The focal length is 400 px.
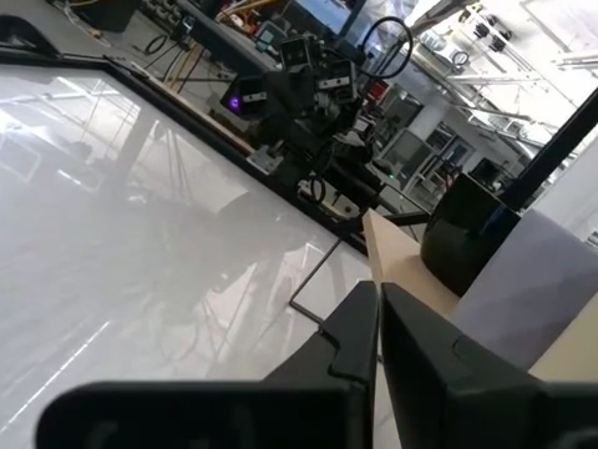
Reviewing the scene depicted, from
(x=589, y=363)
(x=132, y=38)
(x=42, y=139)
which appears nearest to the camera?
(x=589, y=363)

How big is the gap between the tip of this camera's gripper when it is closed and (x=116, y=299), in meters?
0.310

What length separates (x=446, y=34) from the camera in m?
4.272

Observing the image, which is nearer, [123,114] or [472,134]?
[123,114]

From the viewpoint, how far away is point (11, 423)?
0.242m

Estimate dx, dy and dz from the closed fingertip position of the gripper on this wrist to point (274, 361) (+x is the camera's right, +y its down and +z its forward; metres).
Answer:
(-0.045, 0.117, 0.301)

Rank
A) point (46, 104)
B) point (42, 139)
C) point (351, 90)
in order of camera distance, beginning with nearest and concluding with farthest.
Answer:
point (42, 139)
point (46, 104)
point (351, 90)

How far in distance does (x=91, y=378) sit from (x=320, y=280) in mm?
373

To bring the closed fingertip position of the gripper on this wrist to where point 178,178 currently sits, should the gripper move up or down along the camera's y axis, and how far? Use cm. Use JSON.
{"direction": "up", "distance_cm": 8.7}

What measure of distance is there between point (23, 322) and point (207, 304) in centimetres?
16.0

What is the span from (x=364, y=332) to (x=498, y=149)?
15.317 feet

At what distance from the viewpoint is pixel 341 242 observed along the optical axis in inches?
31.15

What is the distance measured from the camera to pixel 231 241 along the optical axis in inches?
21.89

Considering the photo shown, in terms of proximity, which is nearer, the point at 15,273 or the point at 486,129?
the point at 15,273

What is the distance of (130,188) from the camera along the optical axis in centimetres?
52.0

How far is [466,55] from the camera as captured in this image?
13.824 ft

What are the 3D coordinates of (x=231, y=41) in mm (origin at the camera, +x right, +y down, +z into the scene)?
(-165, -454, 1028)

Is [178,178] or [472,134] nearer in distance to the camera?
[178,178]

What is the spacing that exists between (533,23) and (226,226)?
4637mm

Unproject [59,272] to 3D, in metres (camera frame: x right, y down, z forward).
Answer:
(-0.194, 0.039, 0.349)

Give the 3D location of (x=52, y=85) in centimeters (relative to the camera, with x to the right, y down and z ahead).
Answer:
(-34.8, -19.8, 61.4)

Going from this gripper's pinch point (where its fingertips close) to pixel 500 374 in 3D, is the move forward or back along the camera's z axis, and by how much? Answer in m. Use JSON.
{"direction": "back", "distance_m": 0.051}

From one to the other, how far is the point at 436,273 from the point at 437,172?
390.6cm

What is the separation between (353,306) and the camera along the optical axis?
8.7 centimetres

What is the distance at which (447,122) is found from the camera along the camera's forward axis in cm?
426.5

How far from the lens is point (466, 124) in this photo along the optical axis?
4.206 meters

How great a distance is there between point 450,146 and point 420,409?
4.602 meters
